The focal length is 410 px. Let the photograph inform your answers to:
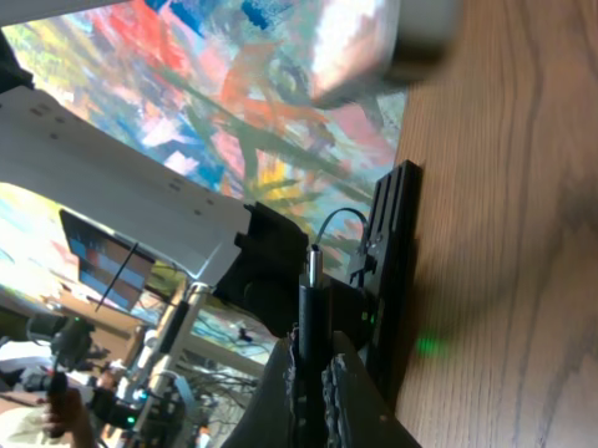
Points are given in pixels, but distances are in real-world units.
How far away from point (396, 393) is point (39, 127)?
0.335 meters

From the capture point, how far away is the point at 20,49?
42.79 inches

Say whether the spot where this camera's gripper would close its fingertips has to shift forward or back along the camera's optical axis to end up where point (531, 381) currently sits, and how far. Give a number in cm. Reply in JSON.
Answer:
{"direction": "forward", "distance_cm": 14.2}

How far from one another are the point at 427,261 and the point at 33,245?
2798 millimetres

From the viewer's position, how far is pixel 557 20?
37.2 centimetres

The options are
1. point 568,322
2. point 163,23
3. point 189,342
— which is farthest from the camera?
point 189,342

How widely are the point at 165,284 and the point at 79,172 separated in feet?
6.714

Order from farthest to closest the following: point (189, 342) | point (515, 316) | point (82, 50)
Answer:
1. point (189, 342)
2. point (82, 50)
3. point (515, 316)

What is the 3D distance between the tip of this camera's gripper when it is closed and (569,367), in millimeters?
201

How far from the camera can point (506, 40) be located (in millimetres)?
435

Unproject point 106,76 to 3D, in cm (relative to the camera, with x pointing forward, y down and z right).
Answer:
(106.1, -39.0, -50.8)

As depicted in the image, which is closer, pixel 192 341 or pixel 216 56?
pixel 216 56

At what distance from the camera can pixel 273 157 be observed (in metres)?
1.138

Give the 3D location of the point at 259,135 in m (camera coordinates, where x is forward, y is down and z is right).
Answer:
(1.074, -0.237, -0.104)

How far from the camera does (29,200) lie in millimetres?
1995

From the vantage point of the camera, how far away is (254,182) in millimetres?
1267

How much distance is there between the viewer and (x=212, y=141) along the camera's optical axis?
115.9cm

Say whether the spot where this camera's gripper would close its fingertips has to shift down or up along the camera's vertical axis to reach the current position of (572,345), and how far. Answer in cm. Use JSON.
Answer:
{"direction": "down", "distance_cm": 3.4}

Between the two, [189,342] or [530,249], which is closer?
[530,249]

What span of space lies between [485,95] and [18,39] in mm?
1188

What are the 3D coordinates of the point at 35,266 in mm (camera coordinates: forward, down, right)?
(2883, 308, -1887)

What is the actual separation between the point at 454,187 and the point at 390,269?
10.3cm

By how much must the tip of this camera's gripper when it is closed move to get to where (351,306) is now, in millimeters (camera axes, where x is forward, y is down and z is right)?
(273, 41, 48)

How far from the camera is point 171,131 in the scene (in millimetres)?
1177

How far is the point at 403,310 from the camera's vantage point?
15.00 inches

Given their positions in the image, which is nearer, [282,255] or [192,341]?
[282,255]

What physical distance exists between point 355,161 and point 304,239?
28.48 inches
